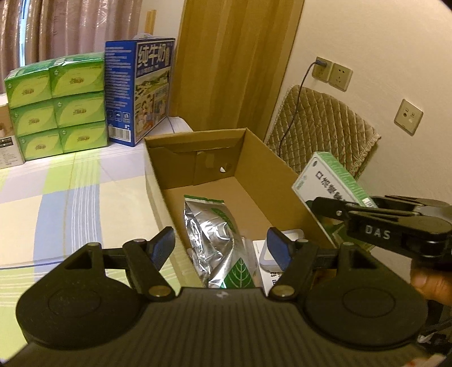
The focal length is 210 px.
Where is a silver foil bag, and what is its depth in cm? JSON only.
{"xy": [223, 263], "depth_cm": 24.2}
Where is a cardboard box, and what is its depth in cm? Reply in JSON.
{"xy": [228, 166], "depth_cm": 46.6}
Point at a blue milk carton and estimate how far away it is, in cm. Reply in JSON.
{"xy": [137, 65], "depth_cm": 39.8}
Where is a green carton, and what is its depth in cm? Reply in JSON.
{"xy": [76, 74], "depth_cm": 33.4}
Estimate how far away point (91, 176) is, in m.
0.409
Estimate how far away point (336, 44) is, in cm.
57.5
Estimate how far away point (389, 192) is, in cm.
55.4
